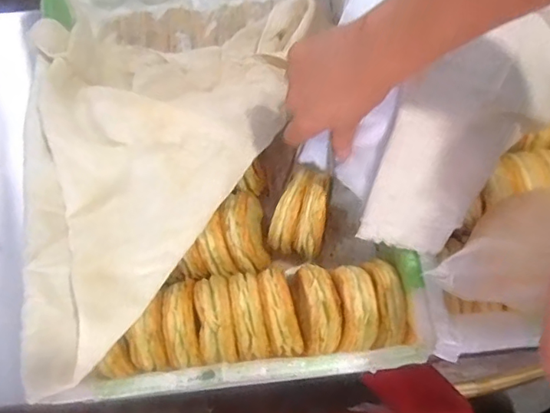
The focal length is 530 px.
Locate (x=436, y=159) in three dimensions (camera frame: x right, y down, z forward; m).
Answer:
(0.157, -0.045, 0.525)

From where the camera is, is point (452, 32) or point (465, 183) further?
point (465, 183)

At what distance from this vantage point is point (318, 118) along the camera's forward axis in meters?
0.507

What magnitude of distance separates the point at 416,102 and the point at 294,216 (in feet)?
0.598

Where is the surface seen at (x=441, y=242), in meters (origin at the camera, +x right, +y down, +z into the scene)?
(0.173, 0.038, 0.560)

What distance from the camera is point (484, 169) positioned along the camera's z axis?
54.6 cm

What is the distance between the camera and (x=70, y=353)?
0.534 m

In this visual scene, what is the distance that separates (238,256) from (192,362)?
0.127 meters

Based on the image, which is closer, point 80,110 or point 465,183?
point 465,183

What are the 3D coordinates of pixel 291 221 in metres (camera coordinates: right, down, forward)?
(0.019, 0.017, 0.605)

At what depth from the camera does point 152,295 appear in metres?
0.553

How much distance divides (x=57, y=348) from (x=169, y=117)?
0.271 m

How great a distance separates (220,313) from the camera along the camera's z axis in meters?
0.565

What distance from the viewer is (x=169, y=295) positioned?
0.573 meters

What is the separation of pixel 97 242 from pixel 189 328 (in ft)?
0.441

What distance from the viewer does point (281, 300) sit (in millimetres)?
569

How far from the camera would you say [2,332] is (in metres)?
0.793

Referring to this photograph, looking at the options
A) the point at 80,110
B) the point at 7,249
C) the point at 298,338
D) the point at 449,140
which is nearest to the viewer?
the point at 449,140

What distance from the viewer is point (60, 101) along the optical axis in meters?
0.629

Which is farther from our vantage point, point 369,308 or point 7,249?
point 7,249

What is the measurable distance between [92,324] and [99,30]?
1.638ft

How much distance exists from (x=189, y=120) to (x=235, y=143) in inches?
2.26

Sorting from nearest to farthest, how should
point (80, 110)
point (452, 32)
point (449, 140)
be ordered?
1. point (452, 32)
2. point (449, 140)
3. point (80, 110)
